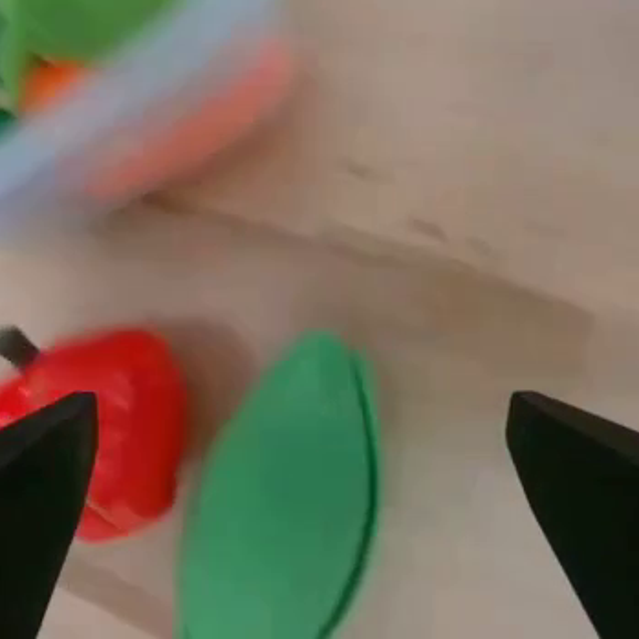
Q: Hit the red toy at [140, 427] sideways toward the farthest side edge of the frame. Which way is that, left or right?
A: right
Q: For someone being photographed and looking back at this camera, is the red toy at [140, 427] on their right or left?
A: right
